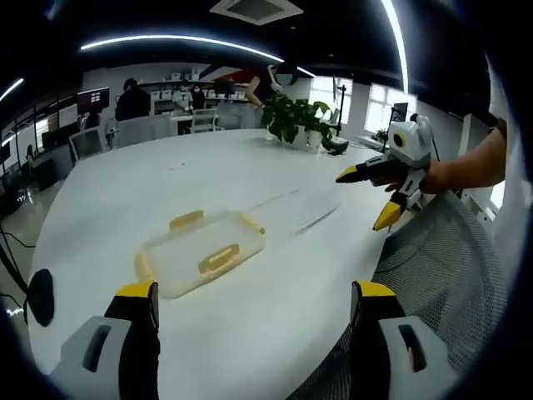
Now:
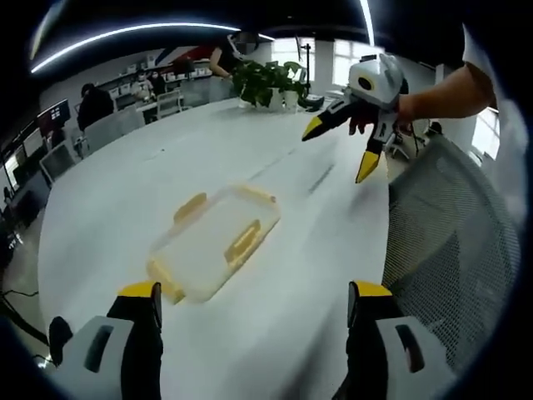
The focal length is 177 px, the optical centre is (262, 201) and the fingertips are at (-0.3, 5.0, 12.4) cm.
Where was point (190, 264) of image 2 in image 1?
[170, 266]
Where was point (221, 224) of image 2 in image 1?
[208, 241]
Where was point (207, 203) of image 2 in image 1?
[203, 221]
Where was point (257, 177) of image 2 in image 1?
[258, 208]
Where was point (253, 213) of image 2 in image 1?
[236, 238]
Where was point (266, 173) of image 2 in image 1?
[265, 206]
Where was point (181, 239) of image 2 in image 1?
[171, 245]
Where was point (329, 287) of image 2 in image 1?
[296, 319]
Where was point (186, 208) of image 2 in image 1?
[182, 220]
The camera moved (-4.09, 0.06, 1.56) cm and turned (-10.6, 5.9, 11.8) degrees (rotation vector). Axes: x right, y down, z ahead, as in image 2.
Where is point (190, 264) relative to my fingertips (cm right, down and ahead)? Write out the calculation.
In image 1: (170, 266)
Lens distortion: too large to triangulate
Estimated depth ≈ 18.5 cm
Right of the camera ≈ -8.5 cm
Down from the camera ≈ 7.3 cm
From the fingertips = (right, down, depth) − fingertips = (-8.5, 7.3, 18.5) − (-0.3, 5.0, 12.4) = (-8.2, 2.3, 6.1) cm
Between the fingers? no
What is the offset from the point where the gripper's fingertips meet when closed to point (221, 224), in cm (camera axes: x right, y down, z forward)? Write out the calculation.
In image 1: (208, 241)
Lens distortion: too large to triangulate
Estimated depth ≈ 23.3 cm
Right of the camera = (x − centre x) × depth / focal length = (221 − 262) × 23.3 / 177 = -5.4 cm
Down from the camera = (y − centre y) × depth / focal length = (224 − 201) × 23.3 / 177 = 3.0 cm
From the fingertips = (right, down, depth) − fingertips = (-5.4, 3.0, 23.3) − (-0.3, 5.0, 12.4) = (-5.1, -2.0, 10.9) cm
Between the fingers? no
